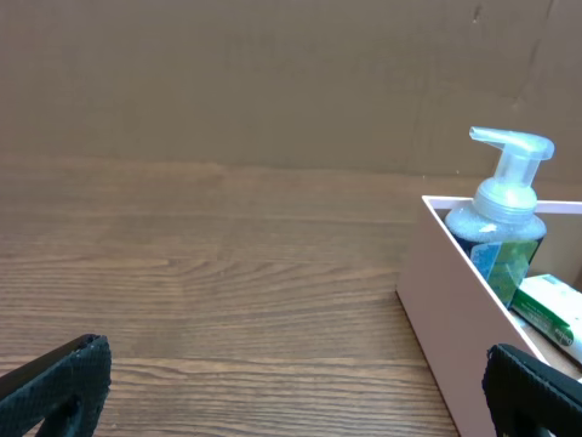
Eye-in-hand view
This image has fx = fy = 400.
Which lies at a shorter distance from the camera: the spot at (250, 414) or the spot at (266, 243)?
The spot at (250, 414)
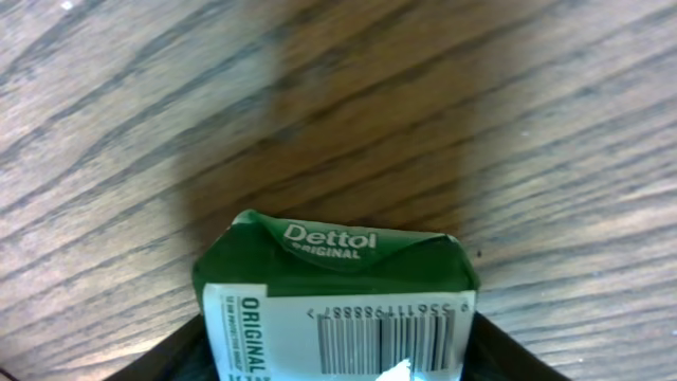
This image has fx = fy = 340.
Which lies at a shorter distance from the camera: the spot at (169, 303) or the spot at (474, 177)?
The spot at (474, 177)
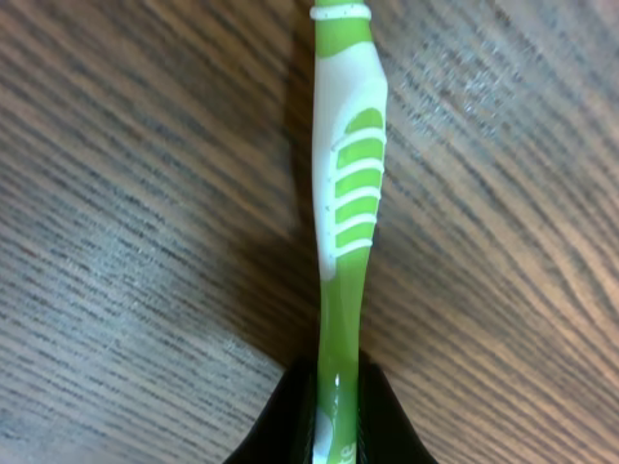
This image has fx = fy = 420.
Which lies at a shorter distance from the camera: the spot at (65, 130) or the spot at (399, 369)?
The spot at (65, 130)
